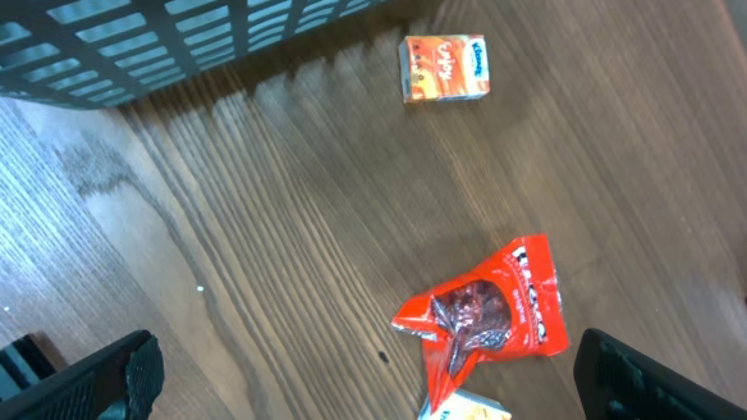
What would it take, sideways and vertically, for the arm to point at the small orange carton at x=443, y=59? 2.5 inches right; 1.1 inches up.
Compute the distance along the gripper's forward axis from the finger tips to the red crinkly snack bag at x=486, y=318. About 7.8 inches.
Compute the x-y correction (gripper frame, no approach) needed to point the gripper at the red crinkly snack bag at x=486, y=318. 3.9 inches right; 6.4 inches down.
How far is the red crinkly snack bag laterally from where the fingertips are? 3.9 inches right.
